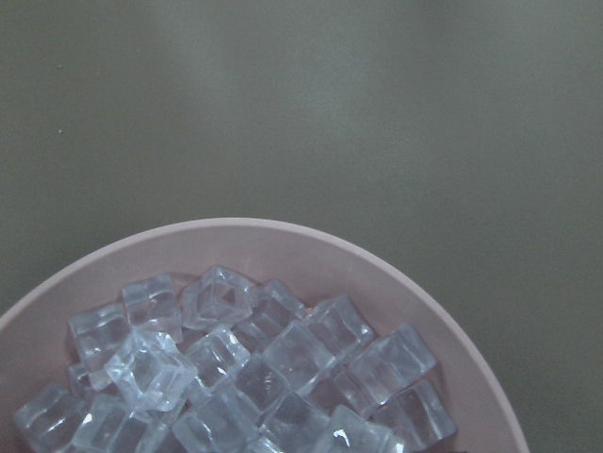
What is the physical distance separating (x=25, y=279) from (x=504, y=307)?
28.7cm

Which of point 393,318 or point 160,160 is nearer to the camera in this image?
point 393,318

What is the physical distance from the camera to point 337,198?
29.0 cm

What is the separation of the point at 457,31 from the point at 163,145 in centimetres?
25.1

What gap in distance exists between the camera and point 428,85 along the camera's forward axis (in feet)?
1.090

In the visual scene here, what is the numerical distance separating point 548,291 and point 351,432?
0.178 m

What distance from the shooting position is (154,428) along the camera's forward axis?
171mm

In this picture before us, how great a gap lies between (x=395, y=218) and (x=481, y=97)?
12.7 centimetres

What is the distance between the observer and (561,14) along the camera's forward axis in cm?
37.3

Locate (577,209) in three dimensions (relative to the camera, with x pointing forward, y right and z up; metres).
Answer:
(0.298, 0.187, 0.014)

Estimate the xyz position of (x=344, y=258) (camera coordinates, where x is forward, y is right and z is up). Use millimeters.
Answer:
(173, 17, -11)

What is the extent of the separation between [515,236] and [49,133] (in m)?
0.319

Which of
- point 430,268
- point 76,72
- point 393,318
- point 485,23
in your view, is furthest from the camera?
point 485,23

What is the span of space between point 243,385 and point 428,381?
0.247 ft

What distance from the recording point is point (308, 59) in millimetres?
335

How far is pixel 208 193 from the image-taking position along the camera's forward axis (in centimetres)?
28.6

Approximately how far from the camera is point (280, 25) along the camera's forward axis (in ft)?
1.138

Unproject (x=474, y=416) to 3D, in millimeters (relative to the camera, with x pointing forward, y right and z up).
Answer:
(164, 65, -70)

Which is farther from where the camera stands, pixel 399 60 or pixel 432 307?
pixel 399 60

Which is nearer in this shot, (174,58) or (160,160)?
(160,160)

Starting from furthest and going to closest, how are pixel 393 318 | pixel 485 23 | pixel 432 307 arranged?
pixel 485 23 > pixel 393 318 > pixel 432 307

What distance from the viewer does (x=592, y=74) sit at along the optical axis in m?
0.348

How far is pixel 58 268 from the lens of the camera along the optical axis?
0.261 metres
